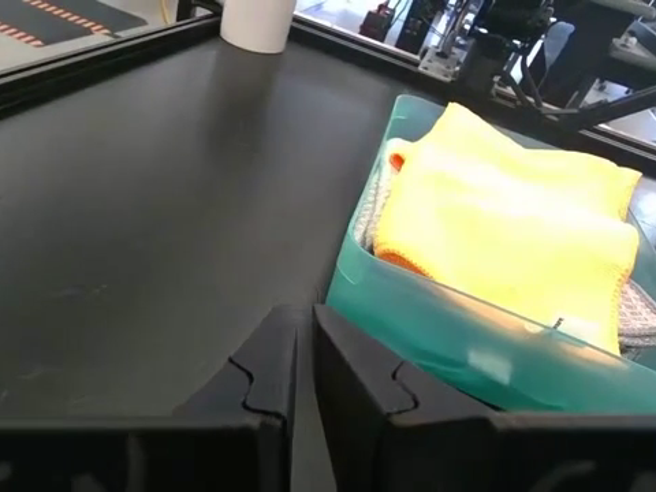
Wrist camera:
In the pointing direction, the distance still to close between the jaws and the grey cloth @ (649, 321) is 11.4 cm.
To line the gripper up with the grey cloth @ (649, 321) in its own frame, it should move 19.9 cm to the right and 6.2 cm down.
